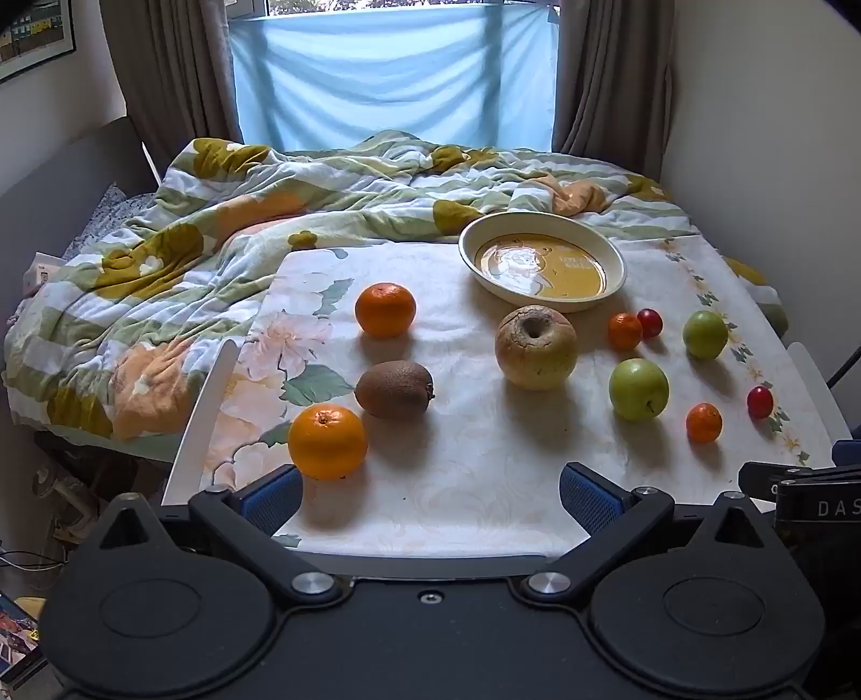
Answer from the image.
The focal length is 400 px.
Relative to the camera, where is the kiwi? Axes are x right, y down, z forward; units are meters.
-0.028, 0.011, 0.301
